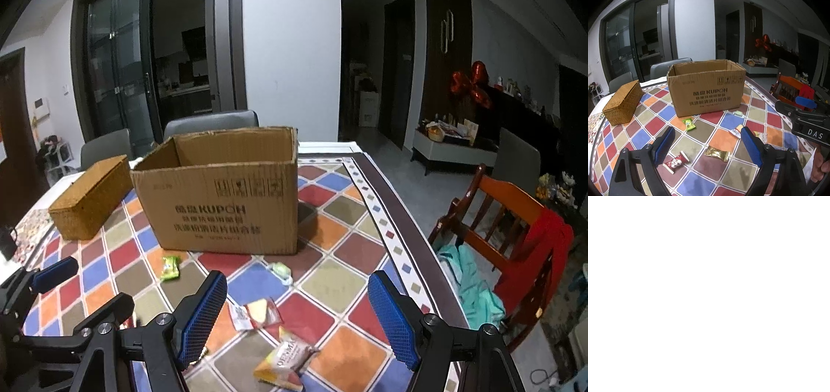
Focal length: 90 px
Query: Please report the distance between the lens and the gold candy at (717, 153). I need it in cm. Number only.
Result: 20.3
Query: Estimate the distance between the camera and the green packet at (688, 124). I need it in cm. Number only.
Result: 27.2
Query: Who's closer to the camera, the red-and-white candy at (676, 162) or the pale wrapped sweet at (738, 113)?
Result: red-and-white candy
